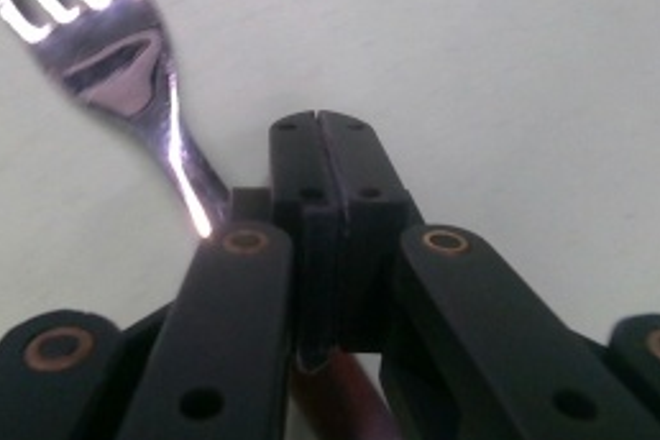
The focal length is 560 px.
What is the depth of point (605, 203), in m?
0.12
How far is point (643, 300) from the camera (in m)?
0.12
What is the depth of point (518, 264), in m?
0.11
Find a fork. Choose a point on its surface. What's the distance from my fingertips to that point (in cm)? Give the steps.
Where the fingertips would meet: at (301, 188), depth ≈ 10.8 cm
Fork: at (75, 6), depth ≈ 10.5 cm
Ahead = object depth − fingertip depth = 10.5 − 10.8 = -0.3 cm
Right of the fingertips ≈ -4.3 cm
Down from the fingertips ≈ -3.4 cm
Straight-line distance = √(ahead² + right² + down²) = √((-0.3)² + (-4.3)² + (-3.4)²) = 5.5 cm
